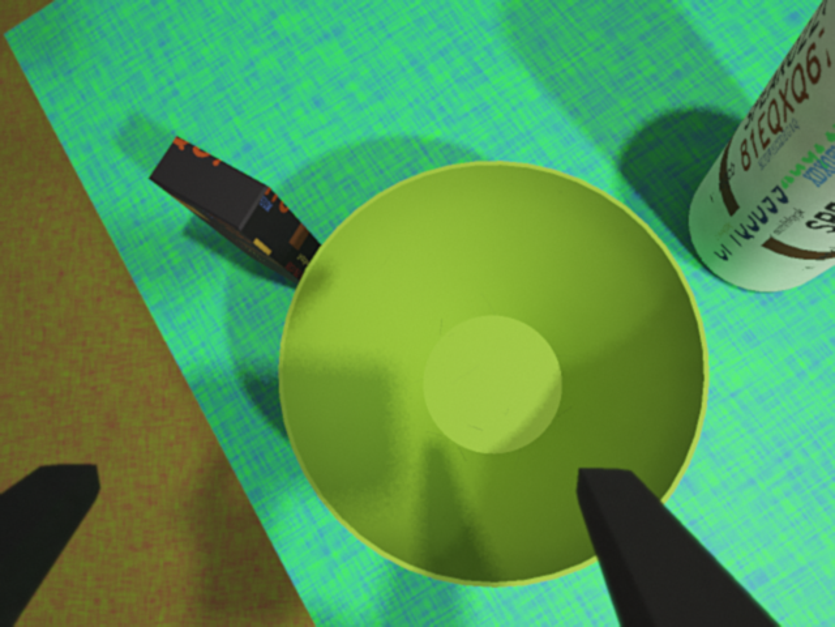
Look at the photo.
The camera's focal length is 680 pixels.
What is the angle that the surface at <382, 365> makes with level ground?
54 deg
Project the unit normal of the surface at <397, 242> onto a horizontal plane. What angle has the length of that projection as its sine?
62 deg
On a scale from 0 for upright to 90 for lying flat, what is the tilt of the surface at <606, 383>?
35 deg
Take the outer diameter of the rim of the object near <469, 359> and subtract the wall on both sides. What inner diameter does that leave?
12 cm
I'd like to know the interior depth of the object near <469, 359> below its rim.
6 cm
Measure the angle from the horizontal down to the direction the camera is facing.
75 deg
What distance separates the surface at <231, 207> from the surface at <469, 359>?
11 cm
